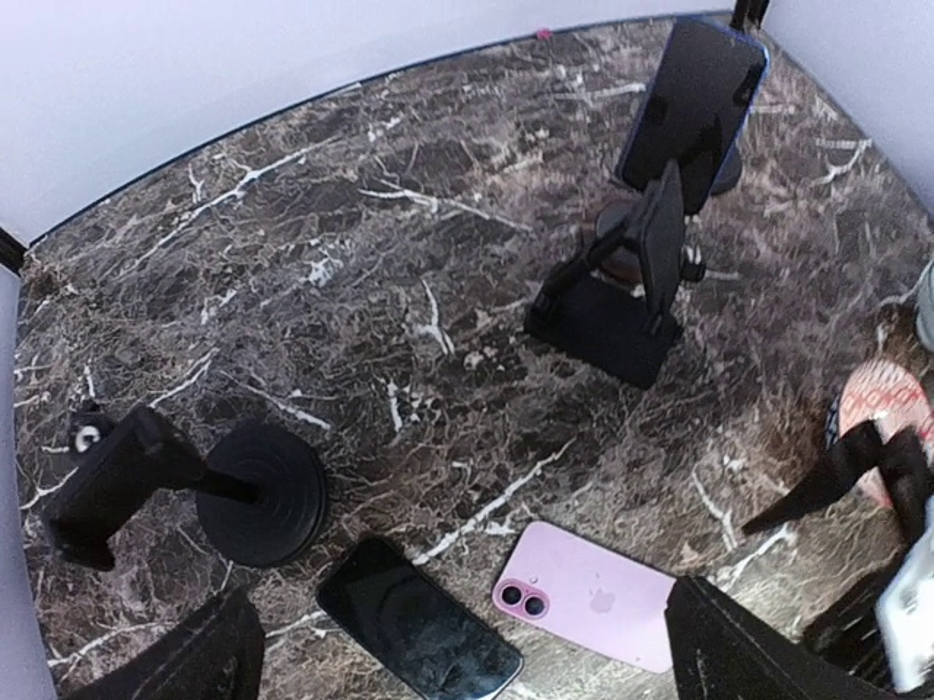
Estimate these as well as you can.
Prompt: Swinging the camera to the right, is the black folding phone stand at pixel <260, 487> lost from view earlier or later than the middle of the current shot?
Response: earlier

Prompt: Viewing the camera frame correctly, on which side of the gripper is the blue-edged phone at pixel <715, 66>, left or right?
Response: right

Prompt: If the gripper must move toward the blue-edged phone, should it shift left or right in the camera image?
Response: right

